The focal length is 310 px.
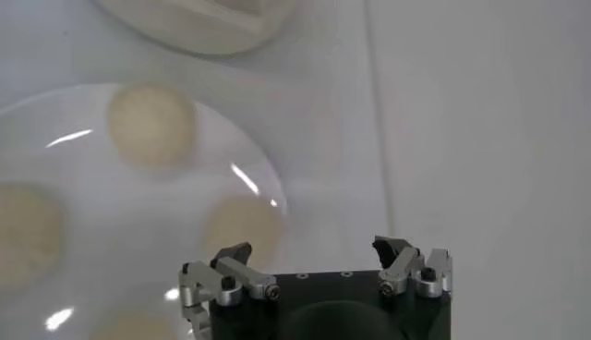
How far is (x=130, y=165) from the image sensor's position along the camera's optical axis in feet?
0.99

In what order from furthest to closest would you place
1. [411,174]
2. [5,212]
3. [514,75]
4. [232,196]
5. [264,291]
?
[514,75]
[411,174]
[232,196]
[5,212]
[264,291]

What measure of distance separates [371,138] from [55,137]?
1.389 ft

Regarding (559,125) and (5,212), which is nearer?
(5,212)

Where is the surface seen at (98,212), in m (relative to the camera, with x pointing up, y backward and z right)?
(-0.035, -0.282, -0.187)

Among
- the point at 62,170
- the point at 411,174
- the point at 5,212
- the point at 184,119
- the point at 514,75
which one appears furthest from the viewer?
the point at 514,75

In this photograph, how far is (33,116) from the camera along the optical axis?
0.834 ft

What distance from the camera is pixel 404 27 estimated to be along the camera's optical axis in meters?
0.59

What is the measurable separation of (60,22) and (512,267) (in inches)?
29.69

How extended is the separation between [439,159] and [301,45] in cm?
31.2

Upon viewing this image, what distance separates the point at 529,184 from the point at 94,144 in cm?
77.1

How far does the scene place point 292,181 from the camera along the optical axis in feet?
1.36

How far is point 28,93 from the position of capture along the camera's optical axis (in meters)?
0.27

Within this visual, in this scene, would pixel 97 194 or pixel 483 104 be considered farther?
pixel 483 104

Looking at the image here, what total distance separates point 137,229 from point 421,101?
20.10 inches

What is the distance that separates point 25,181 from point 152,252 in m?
0.12

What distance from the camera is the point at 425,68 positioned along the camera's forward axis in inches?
23.17

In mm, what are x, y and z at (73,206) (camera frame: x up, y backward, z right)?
(-27, -271, -203)

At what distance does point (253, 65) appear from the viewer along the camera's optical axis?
414 millimetres

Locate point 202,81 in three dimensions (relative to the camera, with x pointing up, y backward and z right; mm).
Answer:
(114, -368, -116)

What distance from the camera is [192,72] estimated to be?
14.29 inches

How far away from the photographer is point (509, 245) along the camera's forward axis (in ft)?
1.85

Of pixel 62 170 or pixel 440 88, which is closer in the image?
pixel 62 170
